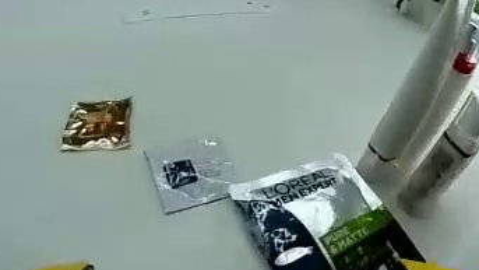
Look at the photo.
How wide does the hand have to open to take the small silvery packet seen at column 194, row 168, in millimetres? It's about 64 mm across.
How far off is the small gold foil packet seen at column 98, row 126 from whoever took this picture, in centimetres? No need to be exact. Close to 25 cm.
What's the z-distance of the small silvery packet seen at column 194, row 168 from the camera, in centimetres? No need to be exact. The small silvery packet seen at column 194, row 168 sits about 23 cm away.
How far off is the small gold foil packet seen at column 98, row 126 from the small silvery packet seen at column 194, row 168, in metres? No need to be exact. That's roughly 0.10 m.
